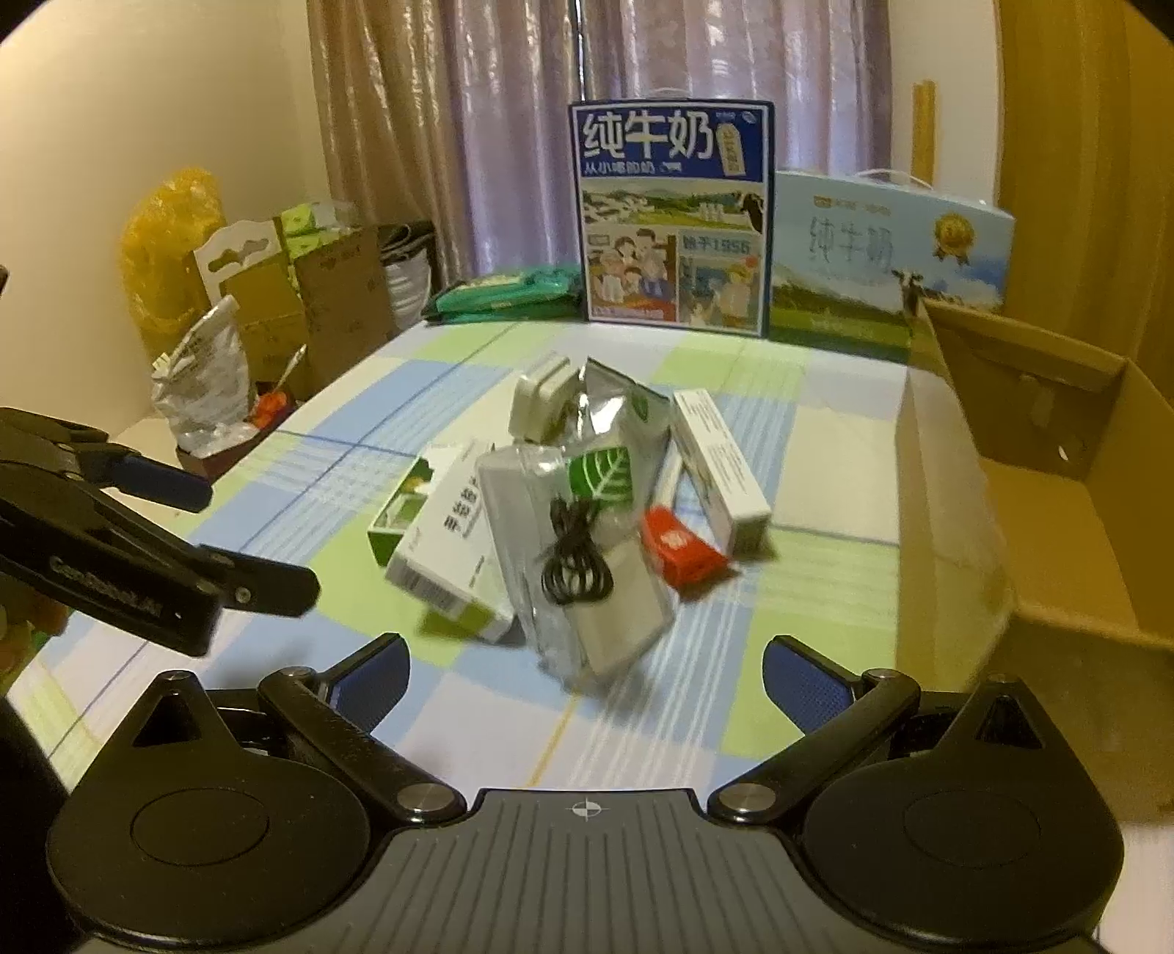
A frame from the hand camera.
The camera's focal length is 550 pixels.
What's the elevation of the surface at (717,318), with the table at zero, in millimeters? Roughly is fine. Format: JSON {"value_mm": 22}
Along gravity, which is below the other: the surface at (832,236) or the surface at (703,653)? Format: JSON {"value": "surface at (703,653)"}
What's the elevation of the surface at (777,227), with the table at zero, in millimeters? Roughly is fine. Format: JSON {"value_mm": 138}
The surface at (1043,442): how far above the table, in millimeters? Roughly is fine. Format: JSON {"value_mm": 35}
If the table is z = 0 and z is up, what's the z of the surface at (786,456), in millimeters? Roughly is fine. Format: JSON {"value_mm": 0}
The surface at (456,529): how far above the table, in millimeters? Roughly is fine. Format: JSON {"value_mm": 47}
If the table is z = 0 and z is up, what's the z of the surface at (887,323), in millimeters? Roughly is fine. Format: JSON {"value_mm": 49}
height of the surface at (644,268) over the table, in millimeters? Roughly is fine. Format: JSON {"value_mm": 76}
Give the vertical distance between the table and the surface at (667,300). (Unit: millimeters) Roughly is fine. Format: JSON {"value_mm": 38}
